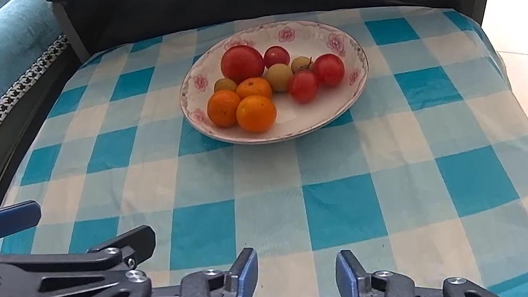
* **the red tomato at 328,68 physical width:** 3 cm
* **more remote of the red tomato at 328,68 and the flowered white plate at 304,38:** the flowered white plate
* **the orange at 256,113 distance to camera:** 27 cm
